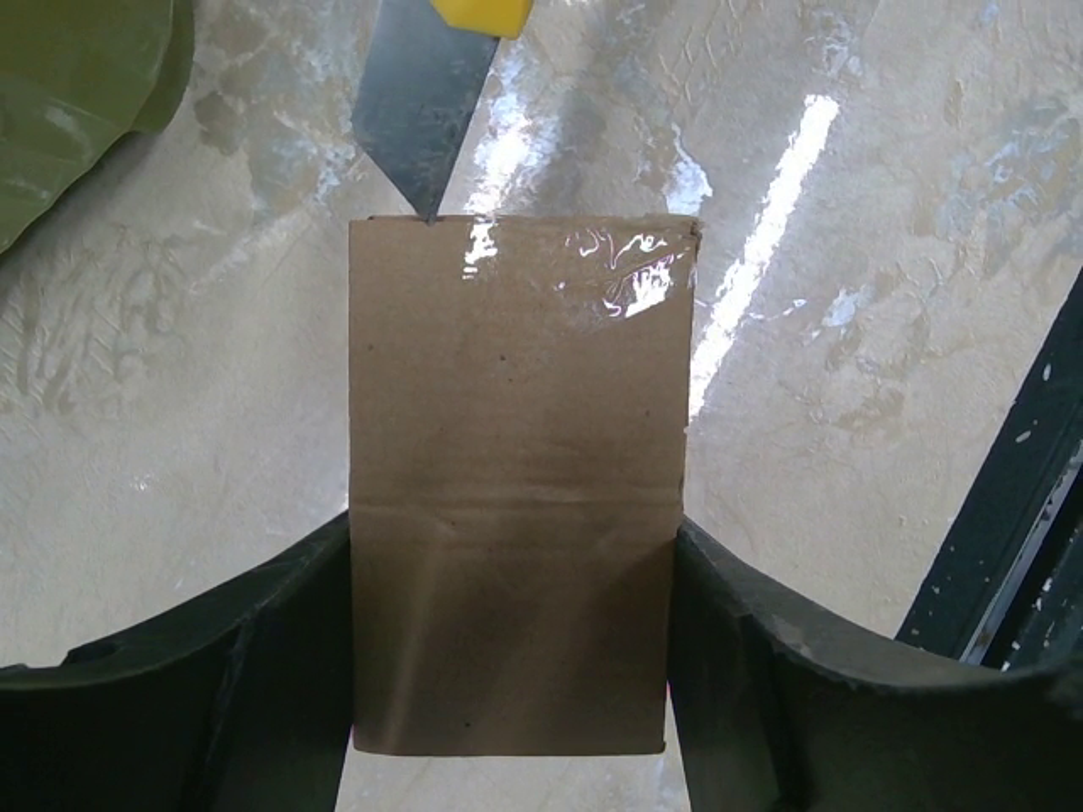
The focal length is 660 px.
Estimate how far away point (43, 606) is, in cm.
23.4
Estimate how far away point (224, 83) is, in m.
0.21
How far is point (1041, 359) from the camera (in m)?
0.24
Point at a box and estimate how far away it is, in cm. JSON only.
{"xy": [516, 440], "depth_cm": 11.9}
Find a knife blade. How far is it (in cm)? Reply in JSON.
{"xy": [417, 119], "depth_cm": 10.3}
